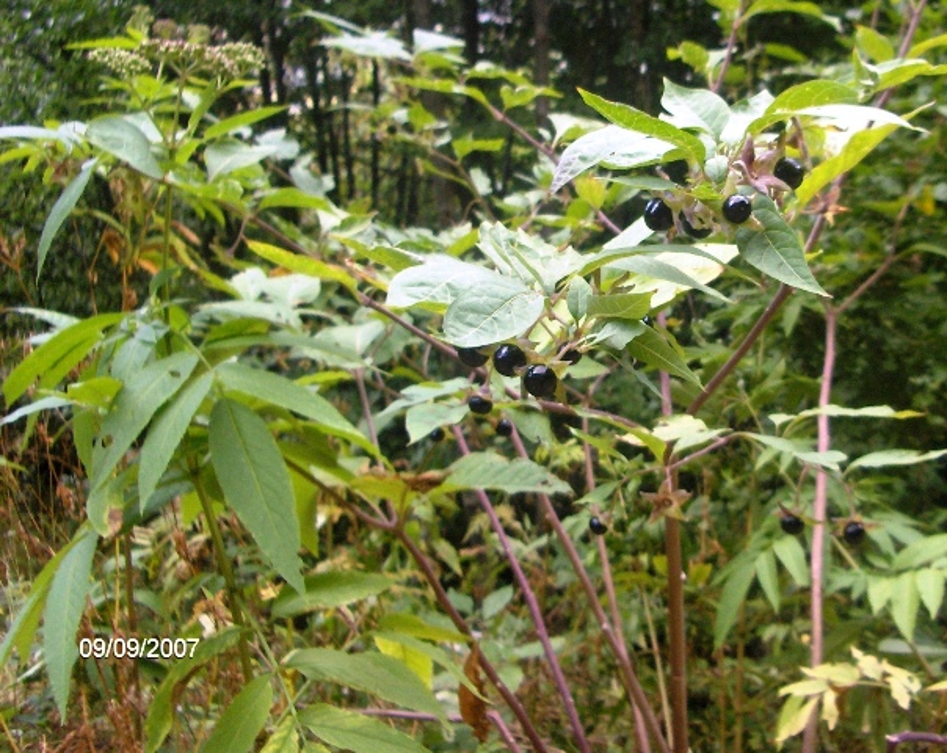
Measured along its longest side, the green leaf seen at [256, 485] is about 10.7 centimeters.
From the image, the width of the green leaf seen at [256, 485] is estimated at 3.4 centimeters.
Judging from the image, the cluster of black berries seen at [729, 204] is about 7.5 centimeters long.
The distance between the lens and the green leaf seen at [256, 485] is 57.1 centimeters.
